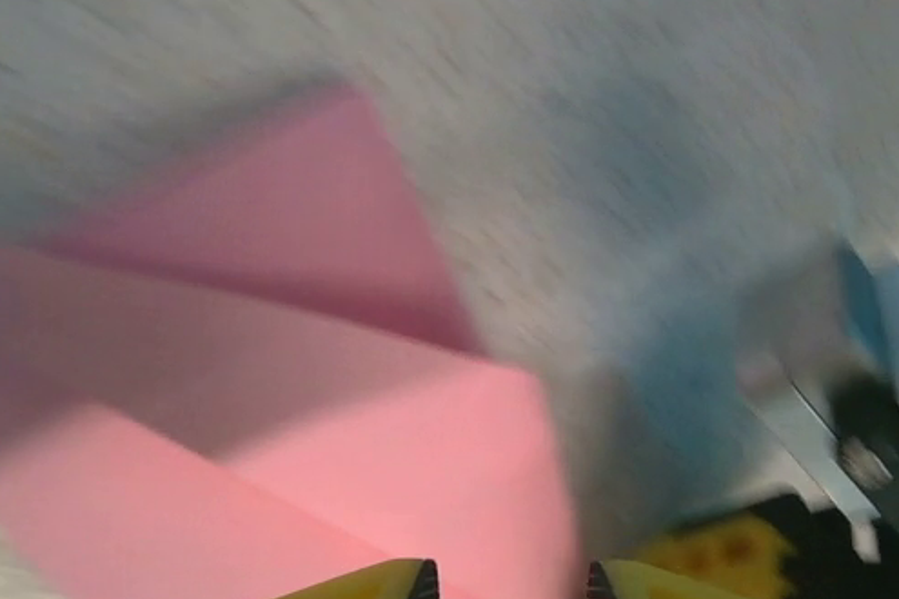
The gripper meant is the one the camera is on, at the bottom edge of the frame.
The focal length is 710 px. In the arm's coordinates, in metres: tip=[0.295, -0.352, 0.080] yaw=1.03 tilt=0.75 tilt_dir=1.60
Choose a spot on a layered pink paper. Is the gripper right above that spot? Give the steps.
Layered pink paper: at (376, 425)
Spot straight below the gripper: (312, 475)
Offset right in the image ≈ 0.015 m
Offset up in the image ≈ 0.008 m
Image right, in the arm's axes = (cos(yaw), sin(yaw)) = (cos(1.03), sin(1.03)) = (0.515, 0.857)
Image up, in the arm's axes = (-sin(yaw), cos(yaw)) = (-0.857, 0.515)
Move = offset right × image right + offset up × image up = 0.015 × (0.515, 0.857) + 0.008 × (-0.857, 0.515) = (0.001, 0.017) m
Target = tip + move = (0.295, -0.352) + (0.001, 0.017) = (0.296, -0.335) m
Distance to move = √(0.001² + 0.017²) = 0.017 m
Lined up (within 0.02 m)? 0.017 < 0.02, so yes
